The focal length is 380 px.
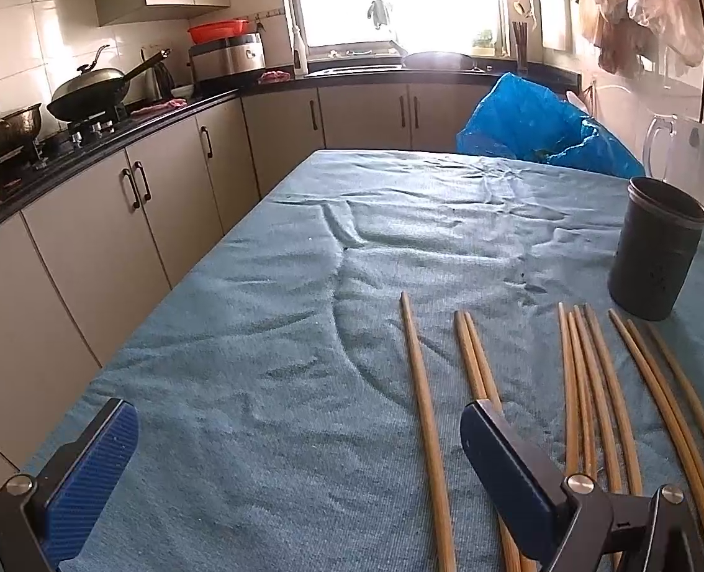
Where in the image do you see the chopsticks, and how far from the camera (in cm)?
(428,423), 20.1 cm

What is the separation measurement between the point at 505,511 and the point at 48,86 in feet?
5.605

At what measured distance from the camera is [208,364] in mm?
244

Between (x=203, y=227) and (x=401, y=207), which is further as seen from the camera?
(x=203, y=227)

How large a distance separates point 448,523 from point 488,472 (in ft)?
0.282

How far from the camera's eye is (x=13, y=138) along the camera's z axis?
0.641 meters

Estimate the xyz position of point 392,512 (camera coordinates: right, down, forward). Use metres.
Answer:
(0.023, 0.109, 0.161)

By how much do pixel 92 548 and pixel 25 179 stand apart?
941 mm

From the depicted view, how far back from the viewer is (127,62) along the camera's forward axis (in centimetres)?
136.1

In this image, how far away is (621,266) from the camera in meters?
0.272

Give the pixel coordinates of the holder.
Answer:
(655, 255)

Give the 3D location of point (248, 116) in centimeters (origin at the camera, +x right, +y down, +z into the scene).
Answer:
(-44.0, -75.8, 153.2)

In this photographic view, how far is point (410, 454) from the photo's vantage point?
188mm

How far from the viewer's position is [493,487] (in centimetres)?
8.7

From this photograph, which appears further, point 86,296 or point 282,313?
point 86,296

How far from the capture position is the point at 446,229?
1.276 ft

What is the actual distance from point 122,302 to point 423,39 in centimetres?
190.1

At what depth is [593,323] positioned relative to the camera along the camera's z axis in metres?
0.257

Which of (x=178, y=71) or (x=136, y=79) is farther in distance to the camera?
(x=178, y=71)
